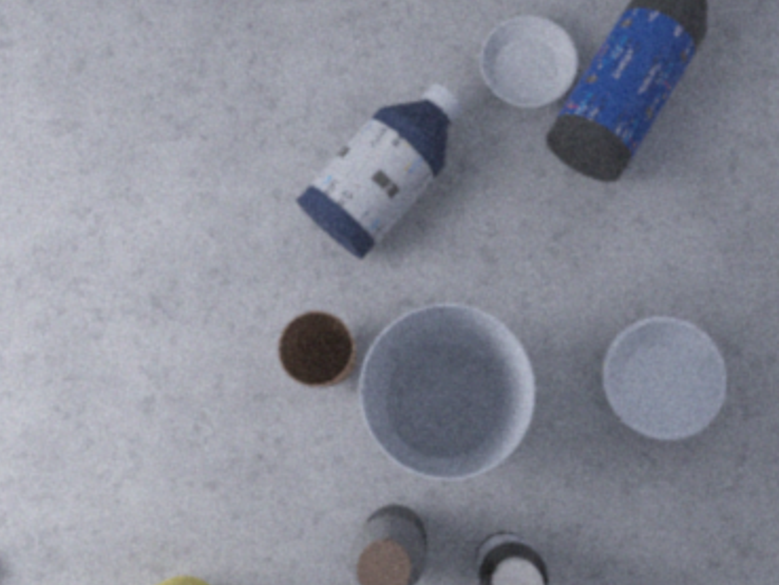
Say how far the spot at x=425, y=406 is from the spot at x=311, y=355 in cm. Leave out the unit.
9.3

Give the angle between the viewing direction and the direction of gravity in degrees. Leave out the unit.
10

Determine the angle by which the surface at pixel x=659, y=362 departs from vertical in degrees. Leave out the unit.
90

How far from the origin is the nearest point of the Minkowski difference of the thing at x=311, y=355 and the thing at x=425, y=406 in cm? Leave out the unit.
1.9

